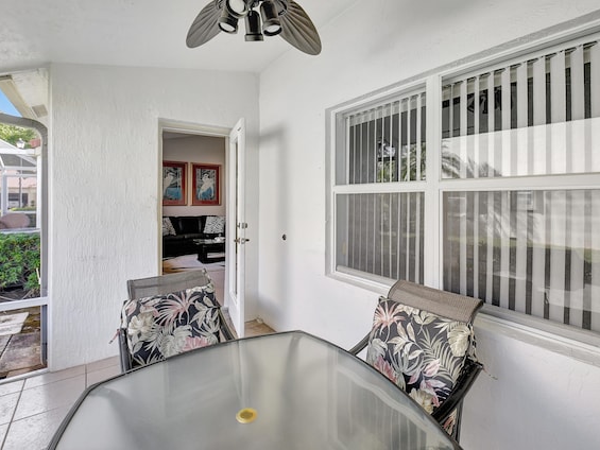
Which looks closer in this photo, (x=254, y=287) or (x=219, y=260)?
(x=254, y=287)

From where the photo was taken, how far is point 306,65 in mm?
2806

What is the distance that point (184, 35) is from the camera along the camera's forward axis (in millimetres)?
2411

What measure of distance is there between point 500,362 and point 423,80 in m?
1.59

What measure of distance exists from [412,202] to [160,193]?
2.27 m

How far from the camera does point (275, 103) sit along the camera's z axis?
326cm

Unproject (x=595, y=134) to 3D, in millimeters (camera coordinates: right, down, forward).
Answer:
(1214, -373, 1292)

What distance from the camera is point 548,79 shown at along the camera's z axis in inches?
56.3

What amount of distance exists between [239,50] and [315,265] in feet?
6.74

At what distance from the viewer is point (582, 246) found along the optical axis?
134 cm

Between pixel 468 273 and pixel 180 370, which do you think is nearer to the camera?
pixel 180 370

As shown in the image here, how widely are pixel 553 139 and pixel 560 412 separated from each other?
1.17 metres

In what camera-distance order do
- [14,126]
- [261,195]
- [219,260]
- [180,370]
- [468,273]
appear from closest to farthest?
[180,370], [468,273], [14,126], [261,195], [219,260]

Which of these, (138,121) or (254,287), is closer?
(138,121)

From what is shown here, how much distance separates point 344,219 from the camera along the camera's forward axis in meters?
2.63

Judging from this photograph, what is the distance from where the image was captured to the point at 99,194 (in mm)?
2730

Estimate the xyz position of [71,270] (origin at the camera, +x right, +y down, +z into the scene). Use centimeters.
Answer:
(-189, 37, 266)

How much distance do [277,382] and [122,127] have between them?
8.41 ft

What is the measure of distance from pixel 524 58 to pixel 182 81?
2.76 metres

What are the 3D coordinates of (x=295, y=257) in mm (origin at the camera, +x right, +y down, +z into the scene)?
(-38, 308, 3024)

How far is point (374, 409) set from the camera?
1.15 m

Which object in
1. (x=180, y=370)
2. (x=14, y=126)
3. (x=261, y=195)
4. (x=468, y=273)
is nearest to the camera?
(x=180, y=370)

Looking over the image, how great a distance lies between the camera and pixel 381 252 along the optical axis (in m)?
2.28
